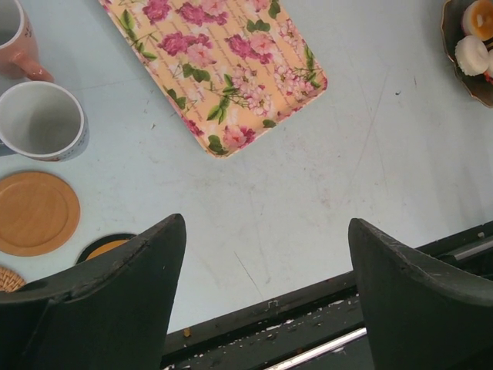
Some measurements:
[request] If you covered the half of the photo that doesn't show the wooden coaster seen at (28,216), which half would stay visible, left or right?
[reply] left
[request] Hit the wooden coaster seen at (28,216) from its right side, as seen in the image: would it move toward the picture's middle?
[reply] no
